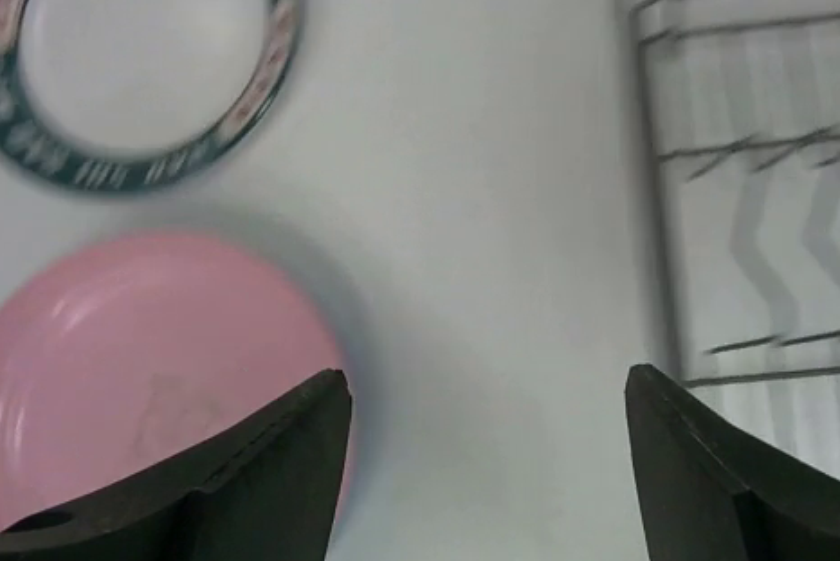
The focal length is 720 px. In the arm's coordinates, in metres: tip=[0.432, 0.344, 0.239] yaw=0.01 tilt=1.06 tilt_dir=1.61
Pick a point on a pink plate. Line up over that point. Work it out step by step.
Pink plate: at (150, 340)
Going straight down, the gripper lands at: (532, 407)
Offset right in the picture ~ -0.194 m
Offset up in the picture ~ 0.036 m
Picture right, in the arm's axes = (cos(yaw), sin(yaw)) = (cos(0.01), sin(0.01)) = (1.000, 0.010)
Picture up, in the arm's axes = (-sin(yaw), cos(yaw)) = (-0.010, 1.000)
Move = offset right * picture right + offset up * picture up = -0.194 * (1.000, 0.010) + 0.036 * (-0.010, 1.000) = (-0.194, 0.034) m
Target = tip + move = (0.432, 0.344) + (-0.194, 0.034) = (0.238, 0.378) m
Length of the move = sqrt((-0.194)**2 + 0.034**2) = 0.197 m
Lined up before the move (within 0.02 m)? 0.197 >= 0.02, so no
